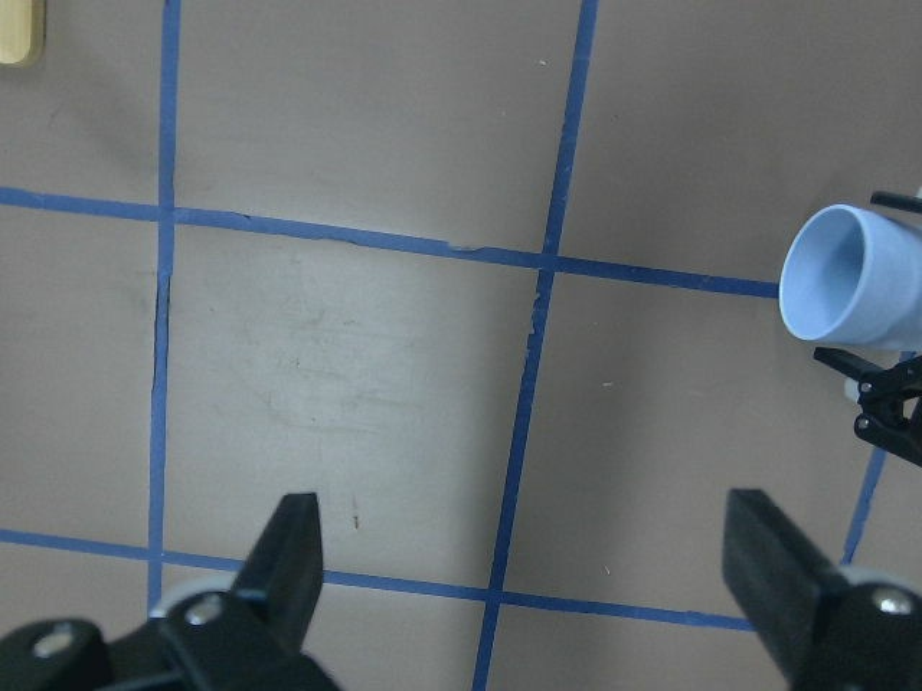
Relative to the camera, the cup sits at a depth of 40 cm.
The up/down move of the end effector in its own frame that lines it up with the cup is 3 cm up.
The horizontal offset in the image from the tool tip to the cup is 20 cm right.
